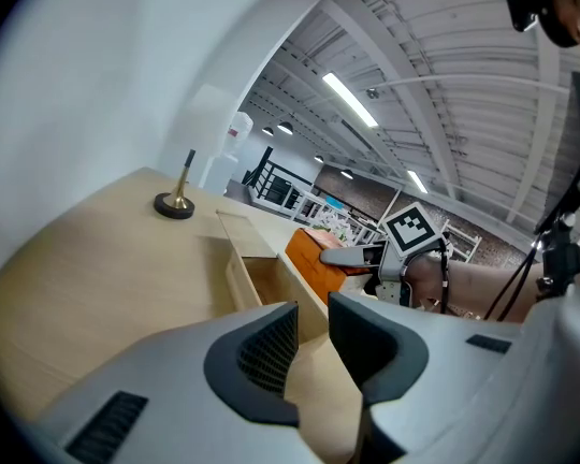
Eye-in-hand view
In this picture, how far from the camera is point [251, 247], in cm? 38.6 cm
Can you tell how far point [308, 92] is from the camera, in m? 2.922 m
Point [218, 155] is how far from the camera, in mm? 434 mm
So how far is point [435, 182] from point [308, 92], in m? 3.897 m
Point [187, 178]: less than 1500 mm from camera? Yes
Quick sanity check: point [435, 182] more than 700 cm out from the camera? No
